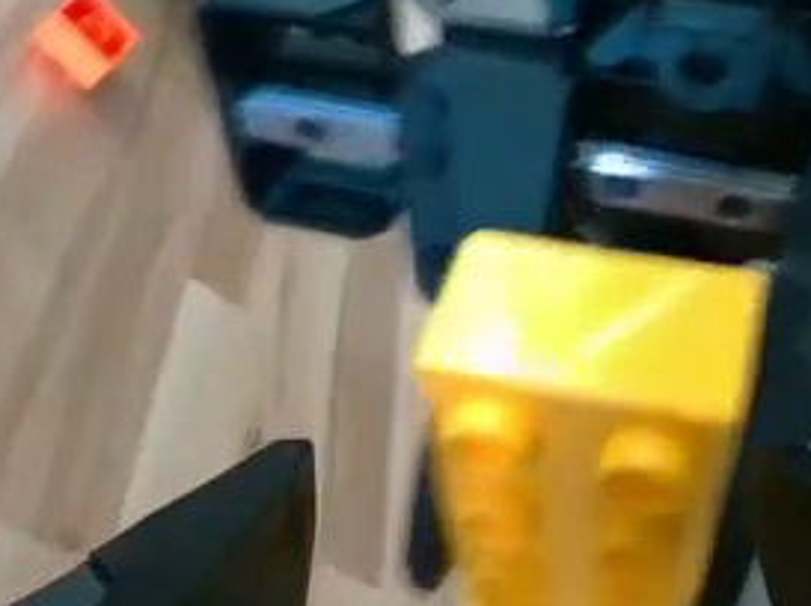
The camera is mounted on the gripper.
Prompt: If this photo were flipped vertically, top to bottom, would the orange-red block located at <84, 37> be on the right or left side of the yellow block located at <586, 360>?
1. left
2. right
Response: 1

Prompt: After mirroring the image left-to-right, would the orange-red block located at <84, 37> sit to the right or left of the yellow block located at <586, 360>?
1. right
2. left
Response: 1

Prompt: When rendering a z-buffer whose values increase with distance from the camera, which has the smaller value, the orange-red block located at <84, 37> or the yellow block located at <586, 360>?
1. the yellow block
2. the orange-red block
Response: 1

